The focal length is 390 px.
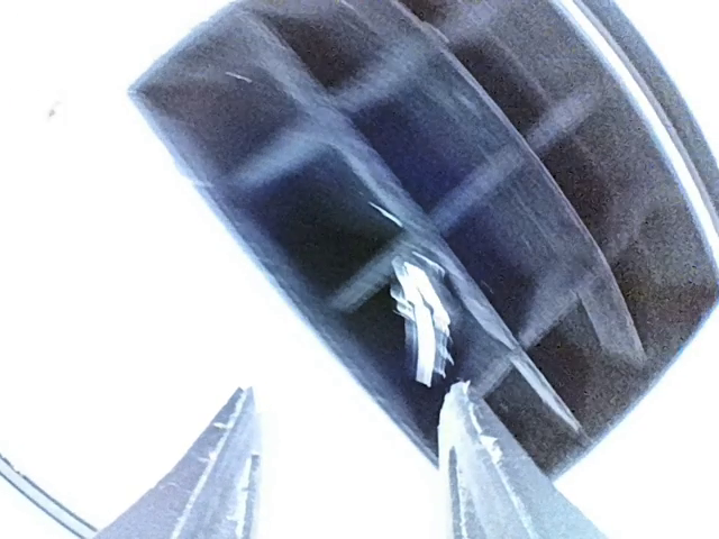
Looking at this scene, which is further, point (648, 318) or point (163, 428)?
point (163, 428)

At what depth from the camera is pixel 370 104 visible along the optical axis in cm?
21.2

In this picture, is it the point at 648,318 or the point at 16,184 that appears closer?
the point at 648,318

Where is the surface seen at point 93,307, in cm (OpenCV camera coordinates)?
(-19.9, 2.9, 25.6)

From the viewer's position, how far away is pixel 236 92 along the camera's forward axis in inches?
8.15

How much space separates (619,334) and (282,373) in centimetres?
23.5

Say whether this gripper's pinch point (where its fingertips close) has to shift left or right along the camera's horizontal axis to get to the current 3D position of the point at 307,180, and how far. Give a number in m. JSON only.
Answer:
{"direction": "left", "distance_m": 0.025}

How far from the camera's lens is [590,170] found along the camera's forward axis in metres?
0.214

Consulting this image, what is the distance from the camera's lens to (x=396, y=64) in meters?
0.204

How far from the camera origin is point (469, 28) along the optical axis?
0.660 ft

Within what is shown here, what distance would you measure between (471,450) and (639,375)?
0.227 meters

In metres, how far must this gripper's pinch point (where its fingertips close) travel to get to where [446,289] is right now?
0.143

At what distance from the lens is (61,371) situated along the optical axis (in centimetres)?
26.0

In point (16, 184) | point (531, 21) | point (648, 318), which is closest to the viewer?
point (531, 21)

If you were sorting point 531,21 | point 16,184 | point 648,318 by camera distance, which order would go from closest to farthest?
point 531,21 → point 648,318 → point 16,184

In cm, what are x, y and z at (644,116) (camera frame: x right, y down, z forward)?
(18.2, -9.5, 17.5)

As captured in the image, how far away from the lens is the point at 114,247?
9.96 inches

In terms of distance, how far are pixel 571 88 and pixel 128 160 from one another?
12.22 inches

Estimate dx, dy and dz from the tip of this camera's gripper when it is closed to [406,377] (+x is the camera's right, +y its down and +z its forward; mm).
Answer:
(34, 34, 143)

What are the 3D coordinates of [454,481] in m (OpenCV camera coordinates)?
(0.024, 0.047, 0.074)

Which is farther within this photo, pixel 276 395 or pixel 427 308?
pixel 276 395

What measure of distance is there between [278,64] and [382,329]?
169mm

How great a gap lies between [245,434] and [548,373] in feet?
0.692

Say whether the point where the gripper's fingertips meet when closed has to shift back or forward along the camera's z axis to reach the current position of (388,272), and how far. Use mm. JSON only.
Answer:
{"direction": "forward", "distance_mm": 132}

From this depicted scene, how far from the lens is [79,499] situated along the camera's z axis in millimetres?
270

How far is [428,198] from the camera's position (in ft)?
0.706

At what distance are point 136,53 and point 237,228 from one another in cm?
19.7
